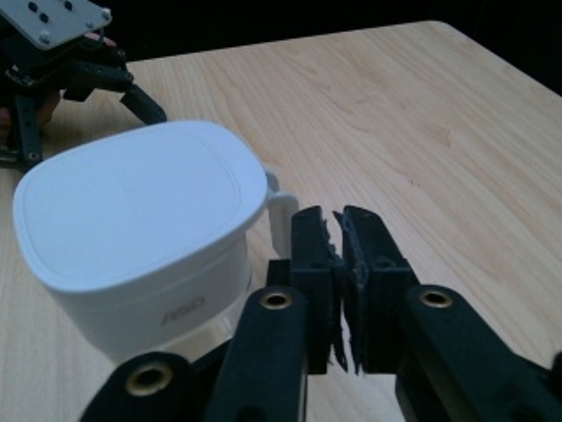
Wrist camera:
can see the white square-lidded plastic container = Yes.
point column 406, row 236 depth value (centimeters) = 27.7
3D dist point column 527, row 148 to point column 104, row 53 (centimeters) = 38.2
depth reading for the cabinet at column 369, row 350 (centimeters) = Cabinet not visible.
